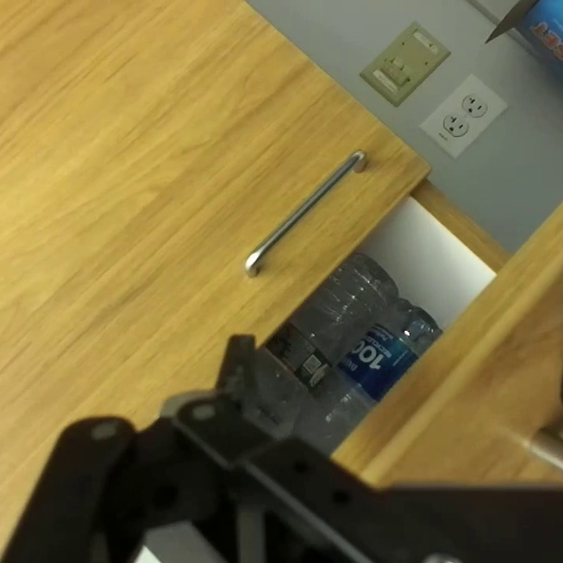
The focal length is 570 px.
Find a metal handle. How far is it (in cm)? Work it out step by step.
Position in the image: (356, 161)
Endpoints: (245, 272), (365, 153)
Apparent span = √((365 - 245)² + (272 - 153)²) = 169 px
Physical span ≈ 10.6 cm
Distance = focal length × physical span / apparent span = 570 × 10.6 / 169 = 35.8 cm
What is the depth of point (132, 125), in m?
0.389
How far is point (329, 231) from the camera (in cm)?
37.6
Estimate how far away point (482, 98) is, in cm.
78.0
